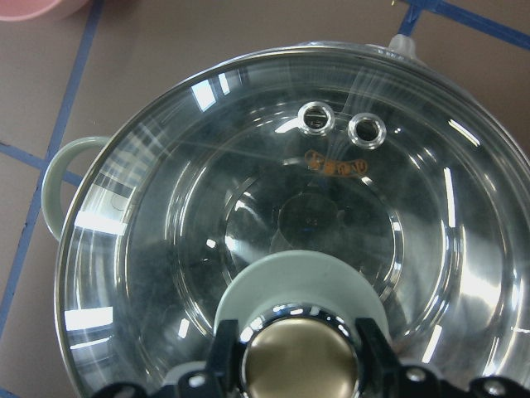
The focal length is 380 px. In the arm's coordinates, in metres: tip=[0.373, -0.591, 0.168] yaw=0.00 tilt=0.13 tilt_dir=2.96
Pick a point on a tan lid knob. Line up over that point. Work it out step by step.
Tan lid knob: at (302, 365)
Going straight down, the gripper lands at: (295, 340)
Gap right in the image: about 0.004 m
Gap up in the image: about 0.004 m
Image right, in the arm's axes = (cos(yaw), sin(yaw)) = (cos(0.00), sin(0.00)) = (1.000, 0.000)
Image up, in the arm's axes = (-sin(yaw), cos(yaw)) = (0.000, 1.000)
Move = gap right * image right + gap up * image up = 0.004 * (1.000, 0.000) + 0.004 * (0.000, 1.000) = (0.004, 0.004) m
New position = tip + move = (0.373, -0.591) + (0.004, 0.004) = (0.377, -0.587) m
Distance to move = sqrt(0.004^2 + 0.004^2) = 0.006 m
Lined up to begin with (within 0.02 m)? 0.006 < 0.02, so yes
